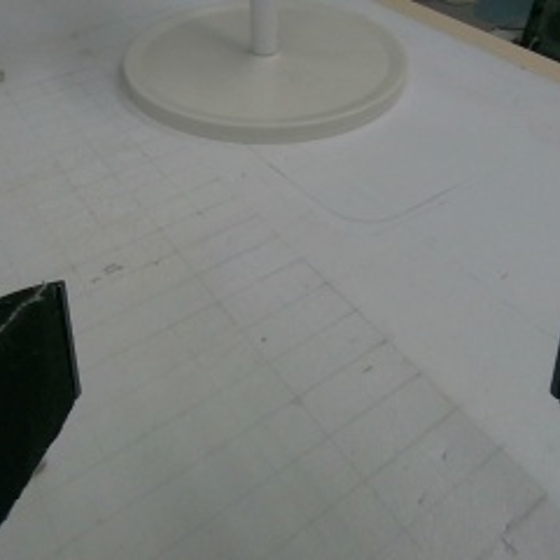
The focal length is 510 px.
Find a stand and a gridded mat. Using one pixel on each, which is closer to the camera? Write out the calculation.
Stand: at (267, 75), depth ≈ 35.0 cm
Gridded mat: at (255, 351), depth ≈ 21.0 cm
Depths: 21.0 < 35.0
Closer: gridded mat
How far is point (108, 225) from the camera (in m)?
0.264
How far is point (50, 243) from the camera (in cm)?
25.5
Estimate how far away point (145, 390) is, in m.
0.198
